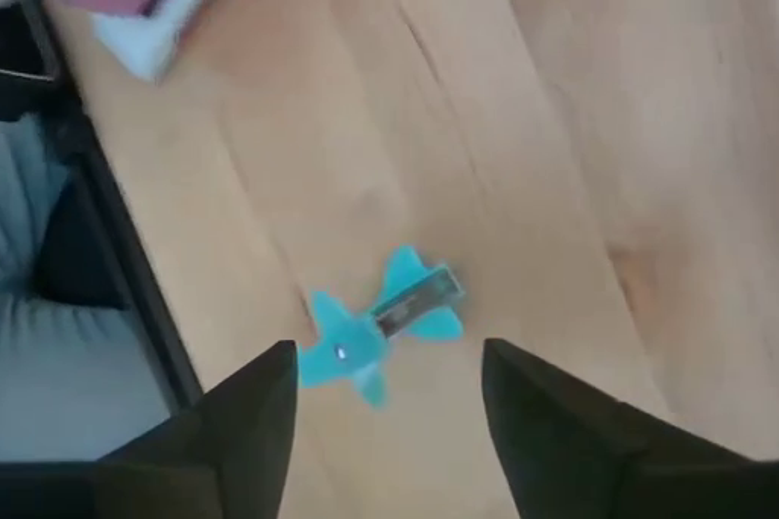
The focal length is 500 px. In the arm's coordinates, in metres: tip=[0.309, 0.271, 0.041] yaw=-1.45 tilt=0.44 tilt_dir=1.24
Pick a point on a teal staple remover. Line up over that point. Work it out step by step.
Teal staple remover: pixel (378, 325)
Going straight down, the gripper lands at: (443, 311)
Gap right in the picture ≈ -0.020 m
Gap up in the picture ≈ -0.007 m
Picture right, in the arm's axes = (cos(yaw), sin(yaw)) = (cos(-1.45), sin(-1.45)) = (0.121, -0.993)
Picture up, in the arm's axes = (-sin(yaw), cos(yaw)) = (0.993, 0.121)
Move = gap right × picture right + gap up × picture up = -0.020 × (0.121, -0.993) + (-0.007) × (0.993, 0.121) = (-0.009, 0.019) m
Target = tip + move = (0.309, 0.271) + (-0.009, 0.019) = (0.300, 0.290) m
Length of the move = √((-0.009)² + 0.019²) = 0.021 m
Already lined up (within 0.02 m)? 0.021 ≥ 0.02, so no
